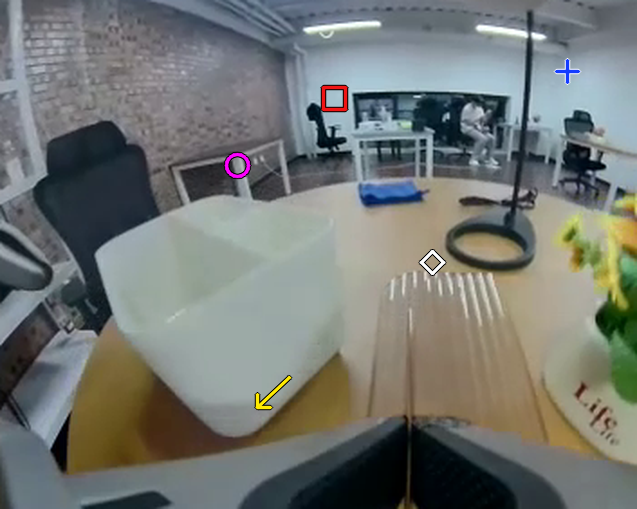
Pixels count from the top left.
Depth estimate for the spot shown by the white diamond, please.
0.35 m
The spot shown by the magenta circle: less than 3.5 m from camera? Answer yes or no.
yes
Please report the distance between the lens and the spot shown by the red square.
5.07 m
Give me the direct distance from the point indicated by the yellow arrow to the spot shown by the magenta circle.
2.51 m
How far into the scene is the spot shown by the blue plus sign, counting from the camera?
2.97 m
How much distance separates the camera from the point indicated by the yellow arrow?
0.17 m
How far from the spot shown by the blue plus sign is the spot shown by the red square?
4.34 m
